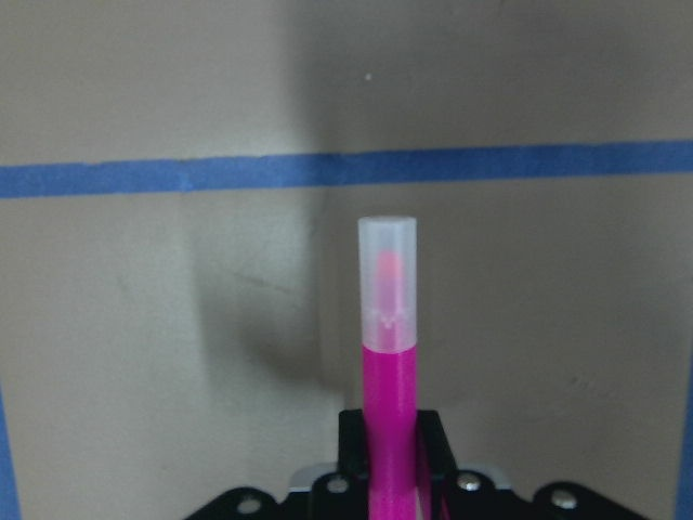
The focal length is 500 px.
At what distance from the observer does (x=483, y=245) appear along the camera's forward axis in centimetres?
16.1

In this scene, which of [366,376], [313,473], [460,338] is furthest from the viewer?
[460,338]

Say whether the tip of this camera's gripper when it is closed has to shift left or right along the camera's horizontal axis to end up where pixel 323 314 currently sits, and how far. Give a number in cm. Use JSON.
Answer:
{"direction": "left", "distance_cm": 2.1}

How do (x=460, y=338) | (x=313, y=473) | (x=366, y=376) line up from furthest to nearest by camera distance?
(x=460, y=338), (x=366, y=376), (x=313, y=473)

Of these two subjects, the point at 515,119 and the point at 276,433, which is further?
the point at 276,433

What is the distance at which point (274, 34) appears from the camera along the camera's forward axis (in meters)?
0.15

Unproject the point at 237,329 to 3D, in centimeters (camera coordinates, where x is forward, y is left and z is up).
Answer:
(16.9, 3.8, -2.3)

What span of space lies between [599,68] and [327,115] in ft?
0.27

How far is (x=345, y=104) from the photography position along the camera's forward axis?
156mm

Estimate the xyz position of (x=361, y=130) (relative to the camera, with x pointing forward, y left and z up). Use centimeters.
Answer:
(15.7, -0.4, 4.1)

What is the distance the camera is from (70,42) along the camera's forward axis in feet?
0.50

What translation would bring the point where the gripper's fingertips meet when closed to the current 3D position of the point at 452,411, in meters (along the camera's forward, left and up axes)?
(0.011, -0.023, 0.007)

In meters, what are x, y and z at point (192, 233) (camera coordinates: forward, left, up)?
(0.163, 0.051, 0.009)

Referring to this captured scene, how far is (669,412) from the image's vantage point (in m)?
0.17

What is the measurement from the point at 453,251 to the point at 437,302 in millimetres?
17

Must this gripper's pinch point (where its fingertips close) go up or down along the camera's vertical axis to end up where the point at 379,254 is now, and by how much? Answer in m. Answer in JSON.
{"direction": "up", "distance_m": 0.060}

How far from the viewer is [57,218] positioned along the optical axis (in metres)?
0.16

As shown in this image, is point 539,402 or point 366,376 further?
point 539,402

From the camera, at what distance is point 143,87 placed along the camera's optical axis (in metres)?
0.15

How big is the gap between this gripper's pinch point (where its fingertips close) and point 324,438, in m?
0.03

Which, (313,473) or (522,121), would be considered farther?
(522,121)

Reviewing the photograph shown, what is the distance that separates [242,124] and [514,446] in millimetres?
142

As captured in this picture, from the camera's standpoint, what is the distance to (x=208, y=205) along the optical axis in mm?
162

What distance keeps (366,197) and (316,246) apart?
0.074 feet

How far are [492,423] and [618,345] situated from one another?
50 mm

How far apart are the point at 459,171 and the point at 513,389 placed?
0.08 m

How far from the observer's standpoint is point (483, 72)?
15.0 cm
